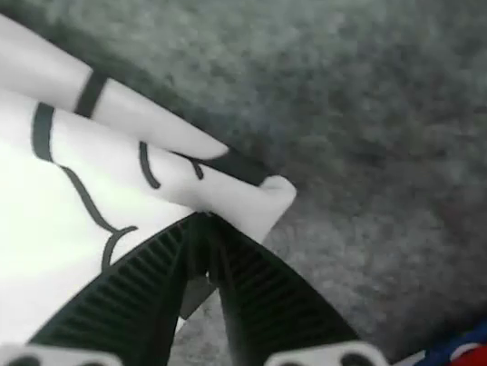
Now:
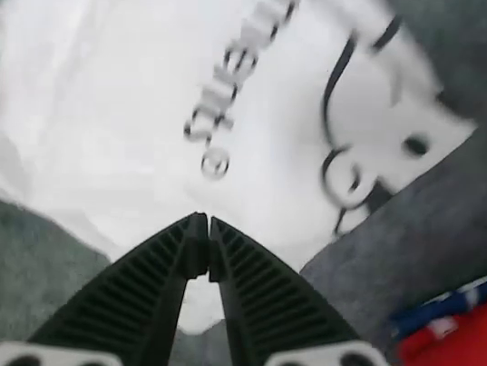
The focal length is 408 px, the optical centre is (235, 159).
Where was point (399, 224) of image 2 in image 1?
hidden
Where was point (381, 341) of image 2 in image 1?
out of view
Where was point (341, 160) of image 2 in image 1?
hidden
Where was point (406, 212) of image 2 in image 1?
hidden
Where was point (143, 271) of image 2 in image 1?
on the gripper
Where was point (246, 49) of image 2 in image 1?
out of view
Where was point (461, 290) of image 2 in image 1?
out of view
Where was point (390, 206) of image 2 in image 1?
hidden
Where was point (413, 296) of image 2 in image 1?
out of view
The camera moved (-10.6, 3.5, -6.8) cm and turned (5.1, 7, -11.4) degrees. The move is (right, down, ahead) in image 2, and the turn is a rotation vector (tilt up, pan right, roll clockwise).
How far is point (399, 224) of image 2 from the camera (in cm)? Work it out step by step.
In image 1: hidden, so can't triangulate
Depth by eye ~ 20.7 cm
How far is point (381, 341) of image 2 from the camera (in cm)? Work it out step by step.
In image 1: out of view, so can't triangulate
Depth by eye ~ 23.4 cm
